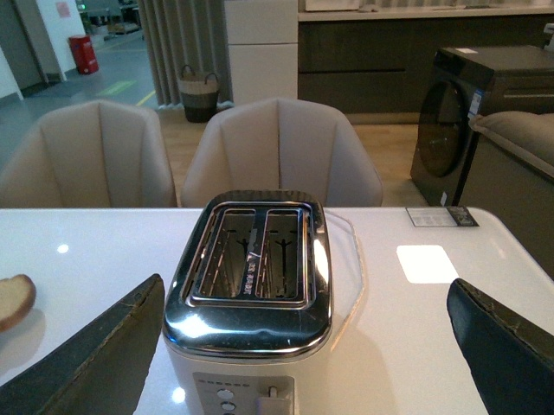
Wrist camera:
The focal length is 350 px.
Question: Out of the point at (381, 326) and the point at (284, 153), which one is the farther away?
Answer: point at (284, 153)

Question: Out of the point at (296, 306) and the point at (155, 200), which one is the farther away?
Answer: point at (155, 200)

Question: Out of the point at (189, 363) and the point at (497, 124), which one is the farther away?
Answer: point at (497, 124)

Question: What's the z-distance of the point at (486, 88) from the camera in cm? Leave out the unit.
Answer: 150.9

Question: I want to know how far the point at (189, 363) is from the point at (381, 326). (in cm) Leave out the unit.
Answer: 32.3

Question: How far apart are the point at (486, 88) and the point at (497, 124) in real space, point to point in cm? Leave out the unit.
Answer: 19.9

Question: How far is it from the point at (296, 306) over to the point at (284, 153) in cm? Leave out the unit.
Answer: 68.8

